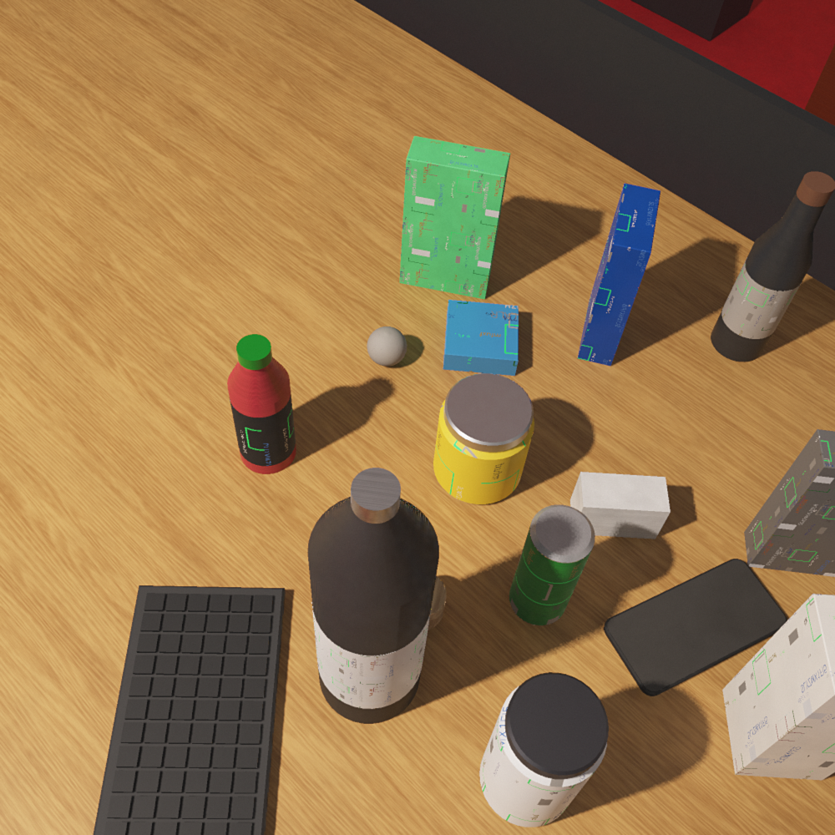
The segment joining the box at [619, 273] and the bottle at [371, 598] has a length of 47.2 cm.
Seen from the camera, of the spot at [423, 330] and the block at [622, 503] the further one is the spot at [423, 330].
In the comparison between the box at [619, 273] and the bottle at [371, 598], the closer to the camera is the bottle.
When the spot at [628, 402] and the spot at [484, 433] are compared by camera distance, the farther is the spot at [628, 402].
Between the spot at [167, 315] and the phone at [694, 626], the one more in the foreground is the phone at [694, 626].
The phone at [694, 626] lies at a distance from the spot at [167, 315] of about 63.9 cm.
